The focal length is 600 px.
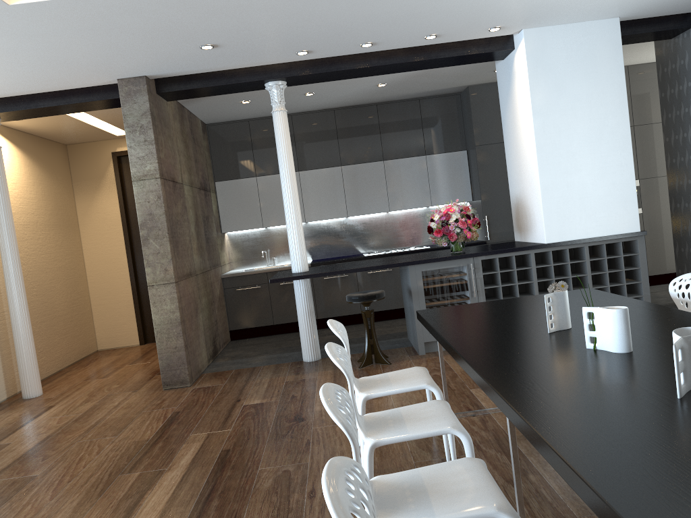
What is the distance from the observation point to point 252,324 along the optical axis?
26.5ft

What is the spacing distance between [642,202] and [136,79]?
6.54m

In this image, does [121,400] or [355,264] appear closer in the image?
[121,400]

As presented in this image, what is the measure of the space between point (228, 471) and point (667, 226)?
7.03m

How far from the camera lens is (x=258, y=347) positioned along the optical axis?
24.2 ft

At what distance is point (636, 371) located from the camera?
2095 millimetres

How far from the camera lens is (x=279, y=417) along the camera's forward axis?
4474 millimetres

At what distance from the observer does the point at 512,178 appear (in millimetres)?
6596

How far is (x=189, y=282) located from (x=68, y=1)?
123 inches

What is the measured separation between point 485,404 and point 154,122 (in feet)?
13.0

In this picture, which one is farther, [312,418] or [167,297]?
[167,297]

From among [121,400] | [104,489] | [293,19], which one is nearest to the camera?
[104,489]

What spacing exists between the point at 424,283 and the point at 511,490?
310 cm

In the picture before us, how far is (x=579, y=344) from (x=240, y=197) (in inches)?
253

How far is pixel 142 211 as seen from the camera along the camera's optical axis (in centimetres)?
570

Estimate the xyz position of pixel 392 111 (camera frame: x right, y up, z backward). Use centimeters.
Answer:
(66, 206, -837)

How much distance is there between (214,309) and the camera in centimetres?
732

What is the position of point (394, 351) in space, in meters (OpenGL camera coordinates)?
(0.51, -0.96, -6.22)

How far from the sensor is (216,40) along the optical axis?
16.1ft

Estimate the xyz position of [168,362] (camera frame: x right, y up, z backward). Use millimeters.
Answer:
(-1713, -1002, -5786)

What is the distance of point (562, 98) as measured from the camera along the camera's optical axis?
574cm

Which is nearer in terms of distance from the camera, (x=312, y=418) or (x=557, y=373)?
(x=557, y=373)

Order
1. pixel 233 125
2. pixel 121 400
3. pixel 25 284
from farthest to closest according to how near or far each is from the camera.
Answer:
1. pixel 233 125
2. pixel 25 284
3. pixel 121 400
